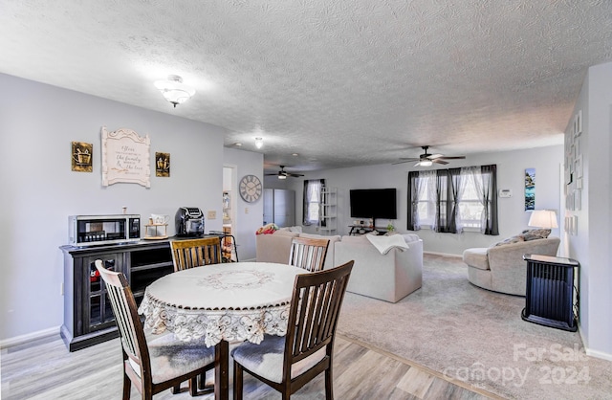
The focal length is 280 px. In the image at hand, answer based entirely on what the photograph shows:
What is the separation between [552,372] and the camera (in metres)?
2.19

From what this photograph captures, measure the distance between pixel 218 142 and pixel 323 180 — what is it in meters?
5.55

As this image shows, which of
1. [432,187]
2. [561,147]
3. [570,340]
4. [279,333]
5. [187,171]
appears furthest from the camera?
[432,187]

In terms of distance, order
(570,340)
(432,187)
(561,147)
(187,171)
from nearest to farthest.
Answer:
1. (570,340)
2. (187,171)
3. (561,147)
4. (432,187)

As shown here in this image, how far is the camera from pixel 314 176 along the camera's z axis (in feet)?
32.0

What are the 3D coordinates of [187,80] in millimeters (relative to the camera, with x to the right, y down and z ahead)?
(-1084, -1093, 2609)

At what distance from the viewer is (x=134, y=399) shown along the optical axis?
189 cm

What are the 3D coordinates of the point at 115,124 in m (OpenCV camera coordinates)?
(-2.10, -0.83, 3.13)

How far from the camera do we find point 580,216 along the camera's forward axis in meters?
2.73

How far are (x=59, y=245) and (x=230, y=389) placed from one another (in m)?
2.22

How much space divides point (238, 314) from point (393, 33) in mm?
1963

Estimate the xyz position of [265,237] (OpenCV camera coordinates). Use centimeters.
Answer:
(-75, 70, 528)

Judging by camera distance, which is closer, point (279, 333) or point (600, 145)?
point (279, 333)

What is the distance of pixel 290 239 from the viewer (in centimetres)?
489

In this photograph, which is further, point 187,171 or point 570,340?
point 187,171

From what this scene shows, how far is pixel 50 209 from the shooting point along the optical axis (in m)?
2.74

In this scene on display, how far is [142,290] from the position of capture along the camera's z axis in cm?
295

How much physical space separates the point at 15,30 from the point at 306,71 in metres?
1.98

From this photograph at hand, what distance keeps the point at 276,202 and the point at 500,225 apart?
5.87 metres

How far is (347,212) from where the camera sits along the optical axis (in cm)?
888

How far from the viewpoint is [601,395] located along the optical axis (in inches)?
75.7

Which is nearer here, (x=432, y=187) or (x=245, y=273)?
(x=245, y=273)

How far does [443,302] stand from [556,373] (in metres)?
1.52
